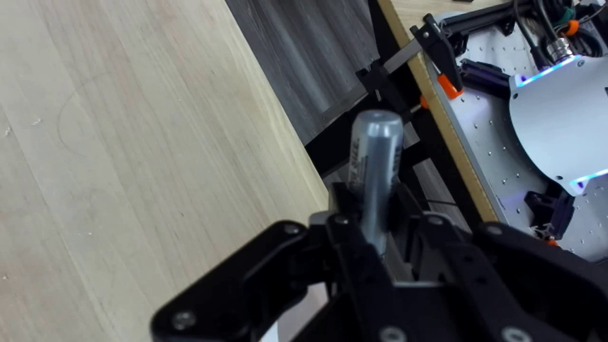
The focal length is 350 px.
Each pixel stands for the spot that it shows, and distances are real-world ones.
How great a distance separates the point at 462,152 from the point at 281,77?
3.809 feet

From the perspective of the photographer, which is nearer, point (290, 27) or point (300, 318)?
point (300, 318)

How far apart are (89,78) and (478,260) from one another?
0.881 ft

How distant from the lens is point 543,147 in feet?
1.457

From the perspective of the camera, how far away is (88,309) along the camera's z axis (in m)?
0.202

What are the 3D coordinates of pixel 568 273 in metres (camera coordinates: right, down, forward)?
(0.075, 0.029, 0.099)

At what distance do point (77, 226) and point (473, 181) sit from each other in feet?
1.371

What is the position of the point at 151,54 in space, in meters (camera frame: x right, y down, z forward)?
(-0.124, -0.094, 0.278)

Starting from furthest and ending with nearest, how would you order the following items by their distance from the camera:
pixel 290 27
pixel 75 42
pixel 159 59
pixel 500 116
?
1. pixel 290 27
2. pixel 500 116
3. pixel 159 59
4. pixel 75 42

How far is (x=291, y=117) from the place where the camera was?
145.0 cm

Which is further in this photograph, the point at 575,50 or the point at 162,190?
the point at 575,50

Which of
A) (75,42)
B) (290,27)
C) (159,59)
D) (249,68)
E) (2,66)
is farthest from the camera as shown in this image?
(290,27)

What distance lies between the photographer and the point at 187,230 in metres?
0.245

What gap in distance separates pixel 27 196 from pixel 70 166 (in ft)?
0.093

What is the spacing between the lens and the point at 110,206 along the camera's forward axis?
0.226 meters

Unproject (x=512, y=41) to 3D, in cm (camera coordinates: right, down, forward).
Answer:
(36.1, -22.9, 61.1)

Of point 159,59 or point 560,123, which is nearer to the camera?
point 159,59

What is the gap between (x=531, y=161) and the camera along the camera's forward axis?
496mm

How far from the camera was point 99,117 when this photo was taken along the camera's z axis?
0.795ft

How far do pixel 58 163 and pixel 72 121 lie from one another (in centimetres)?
3.1

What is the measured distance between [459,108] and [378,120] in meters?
0.361

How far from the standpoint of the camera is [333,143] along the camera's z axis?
0.697 m

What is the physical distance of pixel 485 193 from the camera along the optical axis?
0.432 meters
